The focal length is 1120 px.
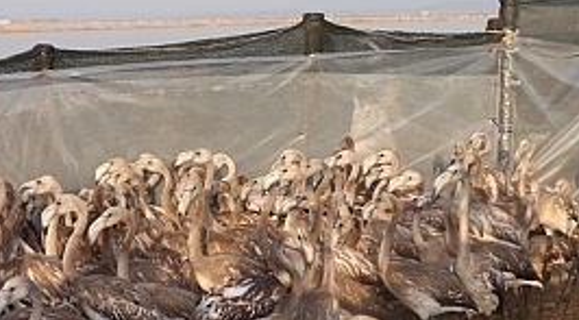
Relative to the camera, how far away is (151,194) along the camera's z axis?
979 cm

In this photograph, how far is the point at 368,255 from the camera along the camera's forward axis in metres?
8.09

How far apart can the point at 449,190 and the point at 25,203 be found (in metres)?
3.53

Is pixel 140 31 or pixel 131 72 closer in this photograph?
pixel 131 72

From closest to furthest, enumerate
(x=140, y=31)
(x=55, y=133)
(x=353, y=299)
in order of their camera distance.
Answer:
(x=353, y=299) → (x=55, y=133) → (x=140, y=31)

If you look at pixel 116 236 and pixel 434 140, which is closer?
pixel 116 236

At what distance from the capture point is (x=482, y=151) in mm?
11014

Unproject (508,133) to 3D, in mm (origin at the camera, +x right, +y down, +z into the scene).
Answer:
(2201, -262, 11117)

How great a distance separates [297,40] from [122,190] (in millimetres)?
2756

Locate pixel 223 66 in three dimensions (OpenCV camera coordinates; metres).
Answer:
(-0.59, -0.84, 10.00)

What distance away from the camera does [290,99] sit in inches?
416

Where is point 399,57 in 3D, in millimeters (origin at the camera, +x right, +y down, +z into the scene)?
(1071, -996, 10796)

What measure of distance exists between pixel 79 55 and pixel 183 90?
999 mm

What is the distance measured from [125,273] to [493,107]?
4.99 meters

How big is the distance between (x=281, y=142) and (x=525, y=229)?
266cm

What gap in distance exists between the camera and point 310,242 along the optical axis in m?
7.47

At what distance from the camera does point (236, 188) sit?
9.67m

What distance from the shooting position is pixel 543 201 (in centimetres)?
963

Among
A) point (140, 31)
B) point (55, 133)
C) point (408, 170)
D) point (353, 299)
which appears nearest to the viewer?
point (353, 299)

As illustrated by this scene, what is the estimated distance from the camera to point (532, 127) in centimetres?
1109

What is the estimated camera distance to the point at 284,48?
1054 centimetres

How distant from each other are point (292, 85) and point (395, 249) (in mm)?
2446
